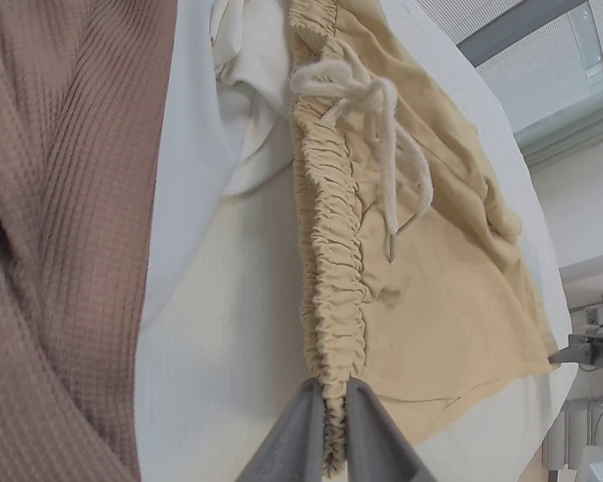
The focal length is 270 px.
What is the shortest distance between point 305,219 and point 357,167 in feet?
0.118

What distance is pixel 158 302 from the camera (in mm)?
91

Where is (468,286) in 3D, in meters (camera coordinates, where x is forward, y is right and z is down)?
(0.206, 0.143, 0.039)

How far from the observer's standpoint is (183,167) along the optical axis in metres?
0.098

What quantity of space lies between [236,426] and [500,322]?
0.271 metres

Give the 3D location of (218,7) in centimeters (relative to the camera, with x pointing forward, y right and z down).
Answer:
(10.9, -4.5, -11.8)

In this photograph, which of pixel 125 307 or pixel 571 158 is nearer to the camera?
pixel 125 307

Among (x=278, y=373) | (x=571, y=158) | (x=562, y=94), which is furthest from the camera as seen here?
(x=571, y=158)

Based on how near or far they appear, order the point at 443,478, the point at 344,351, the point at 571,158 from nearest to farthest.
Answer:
the point at 344,351 < the point at 443,478 < the point at 571,158

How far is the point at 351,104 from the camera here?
0.112 m

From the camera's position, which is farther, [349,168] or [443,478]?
[443,478]

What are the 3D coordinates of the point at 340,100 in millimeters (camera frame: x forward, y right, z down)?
(112, 17, -63)

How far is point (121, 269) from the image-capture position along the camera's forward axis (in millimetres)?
68

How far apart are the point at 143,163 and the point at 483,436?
0.320m

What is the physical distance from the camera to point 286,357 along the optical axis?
0.116m

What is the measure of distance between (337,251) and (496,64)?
5.467 feet

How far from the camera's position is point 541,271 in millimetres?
515

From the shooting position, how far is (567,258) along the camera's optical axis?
1.347 m

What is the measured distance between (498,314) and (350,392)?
0.802 feet

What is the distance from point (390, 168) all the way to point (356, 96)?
0.120 feet

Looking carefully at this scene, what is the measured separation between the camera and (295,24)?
0.119 metres

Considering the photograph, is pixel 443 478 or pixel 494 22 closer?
pixel 443 478

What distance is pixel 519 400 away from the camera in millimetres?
251
